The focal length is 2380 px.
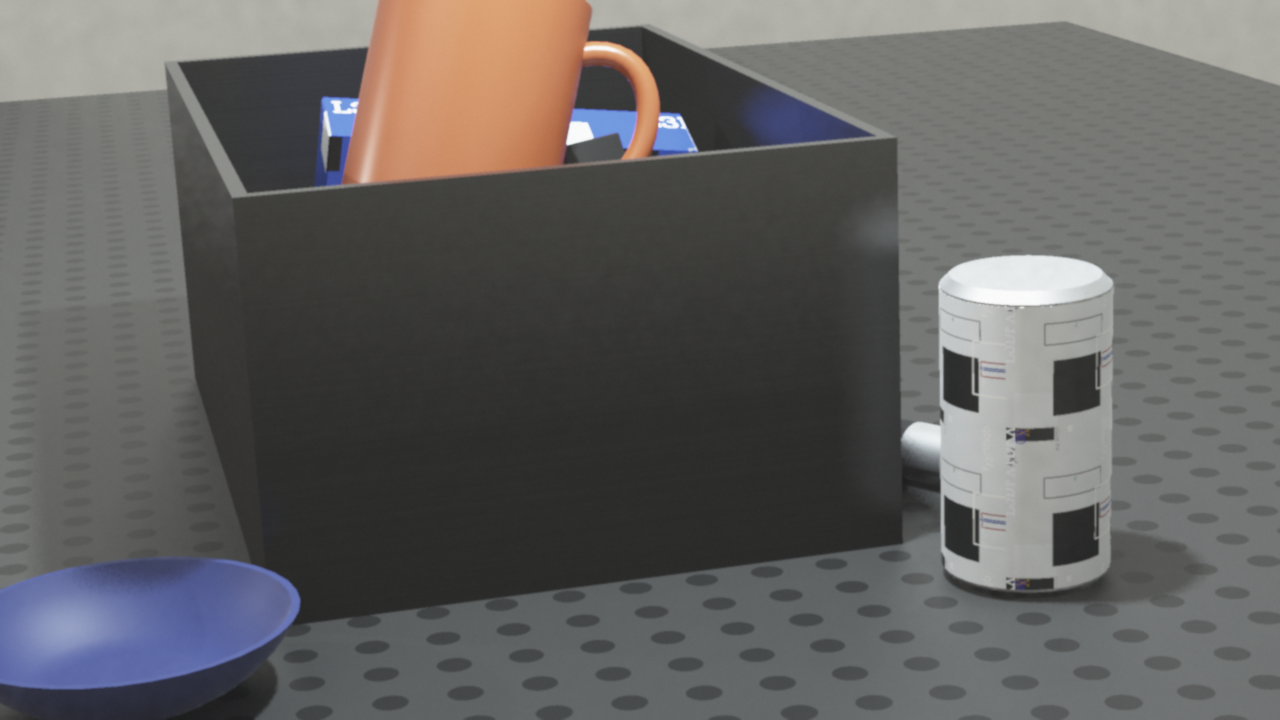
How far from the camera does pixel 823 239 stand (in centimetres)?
93.8

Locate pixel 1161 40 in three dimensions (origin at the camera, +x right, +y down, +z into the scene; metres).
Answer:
(1.038, -0.636, 4.730)

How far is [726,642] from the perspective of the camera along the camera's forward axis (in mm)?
887

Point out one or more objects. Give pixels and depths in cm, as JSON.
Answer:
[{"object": "bowl", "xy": [138, 636], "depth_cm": 90.0}]

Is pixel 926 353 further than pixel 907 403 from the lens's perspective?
Yes

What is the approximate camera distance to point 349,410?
2.974ft

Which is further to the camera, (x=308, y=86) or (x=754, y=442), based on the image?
(x=308, y=86)

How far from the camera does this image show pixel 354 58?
1.25 meters

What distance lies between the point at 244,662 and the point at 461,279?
17.2 cm

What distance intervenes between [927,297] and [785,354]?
1.452ft

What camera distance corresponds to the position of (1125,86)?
2051mm

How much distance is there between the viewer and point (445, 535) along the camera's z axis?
0.93 metres

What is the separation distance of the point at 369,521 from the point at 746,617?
0.493 feet

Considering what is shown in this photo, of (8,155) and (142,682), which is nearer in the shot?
(142,682)

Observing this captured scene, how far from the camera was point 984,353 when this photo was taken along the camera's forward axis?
0.89 meters

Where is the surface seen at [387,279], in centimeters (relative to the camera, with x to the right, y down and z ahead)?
(-9.5, -3.0, 89.7)

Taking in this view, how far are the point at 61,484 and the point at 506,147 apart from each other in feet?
0.98

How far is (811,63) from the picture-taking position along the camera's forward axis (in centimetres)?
225.4
